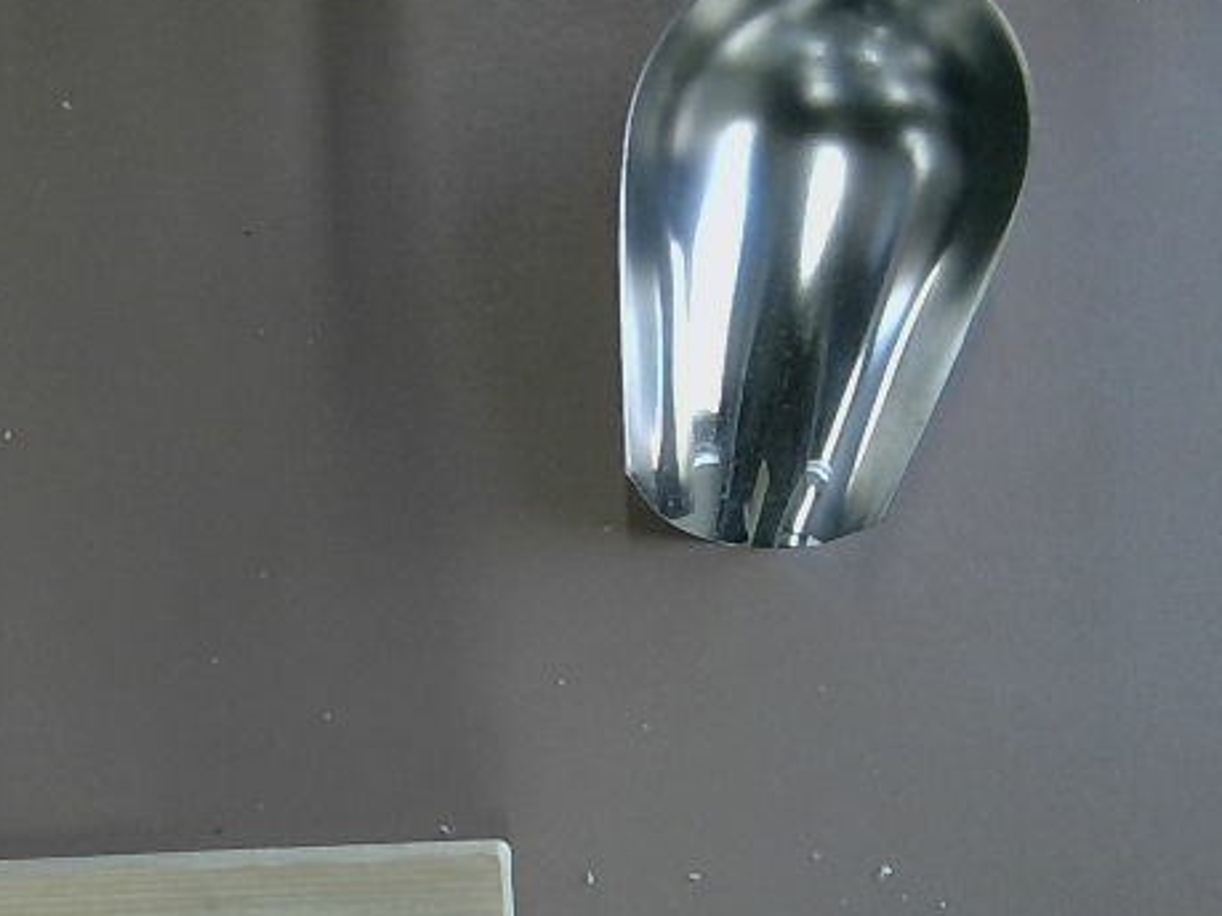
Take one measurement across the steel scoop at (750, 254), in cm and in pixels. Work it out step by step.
Actual size ~ 9.2 cm
Opposite edges: (618, 254), (997, 254)
Size in pixels = 997 - 618 = 379 px
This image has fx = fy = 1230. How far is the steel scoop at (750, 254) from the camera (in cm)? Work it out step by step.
Depth = focal length * actual size / size in pixels = 1230 * 9.2 / 379 = 29.9 cm
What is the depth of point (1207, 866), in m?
0.330
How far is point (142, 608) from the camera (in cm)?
35.5
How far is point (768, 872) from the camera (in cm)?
34.0
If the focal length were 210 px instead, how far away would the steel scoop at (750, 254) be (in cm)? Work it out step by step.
Depth = focal length * actual size / size in pixels = 210 * 9.2 / 379 = 5.1 cm
